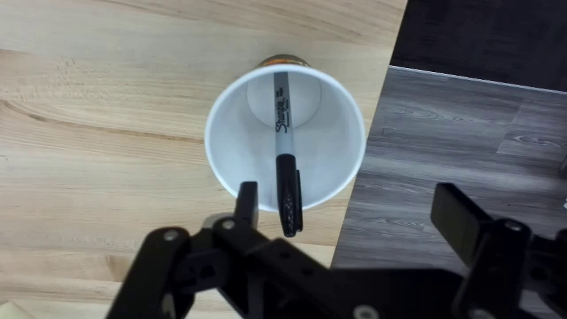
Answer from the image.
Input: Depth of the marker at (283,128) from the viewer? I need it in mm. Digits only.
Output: 207
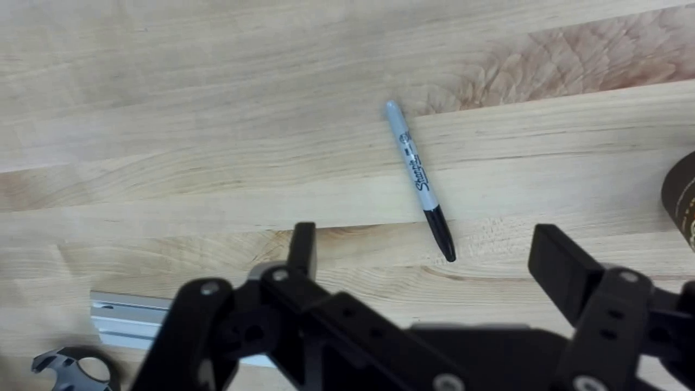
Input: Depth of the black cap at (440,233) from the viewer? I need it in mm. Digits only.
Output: 304
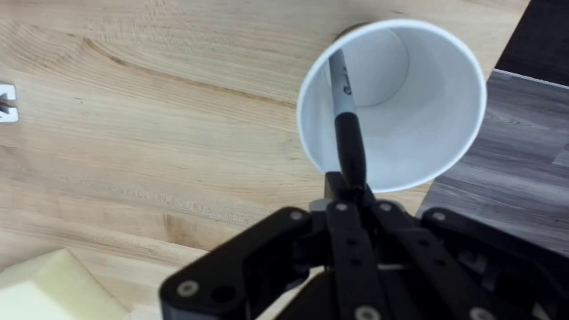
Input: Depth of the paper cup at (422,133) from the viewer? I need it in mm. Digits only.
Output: 214
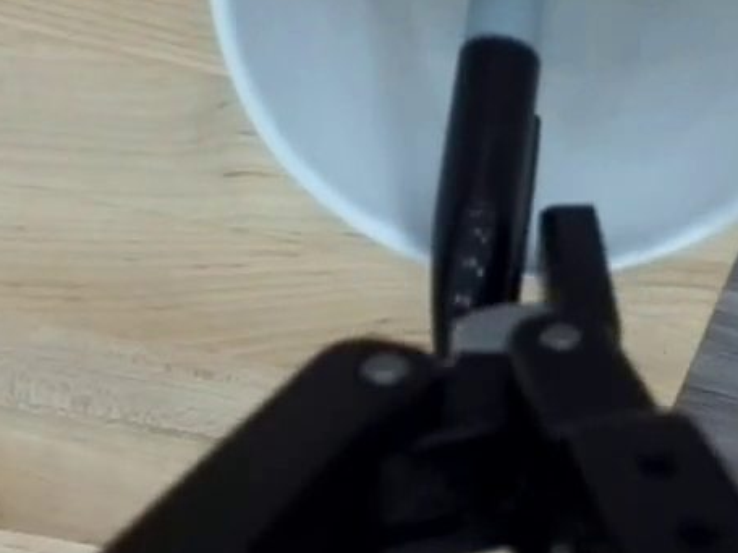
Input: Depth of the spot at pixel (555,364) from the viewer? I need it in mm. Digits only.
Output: 121
